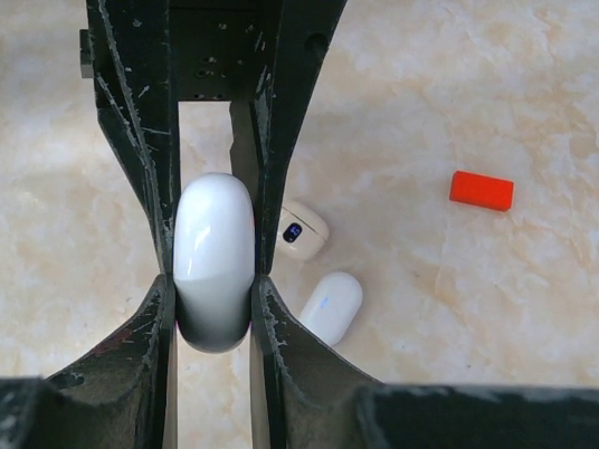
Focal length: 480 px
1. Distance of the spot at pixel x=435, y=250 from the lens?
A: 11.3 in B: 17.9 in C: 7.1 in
B
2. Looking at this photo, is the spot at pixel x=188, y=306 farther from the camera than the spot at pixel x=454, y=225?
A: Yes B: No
B
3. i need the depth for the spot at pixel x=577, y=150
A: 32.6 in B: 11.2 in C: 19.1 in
C
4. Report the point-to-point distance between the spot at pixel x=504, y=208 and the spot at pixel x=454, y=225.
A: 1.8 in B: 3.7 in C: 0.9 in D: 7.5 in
A
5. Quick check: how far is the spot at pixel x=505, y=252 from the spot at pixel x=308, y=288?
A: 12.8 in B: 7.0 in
B
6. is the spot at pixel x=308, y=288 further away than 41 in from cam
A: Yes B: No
B
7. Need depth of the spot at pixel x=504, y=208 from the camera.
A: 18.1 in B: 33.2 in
A
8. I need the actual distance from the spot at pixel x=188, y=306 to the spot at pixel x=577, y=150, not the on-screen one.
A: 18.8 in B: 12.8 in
A
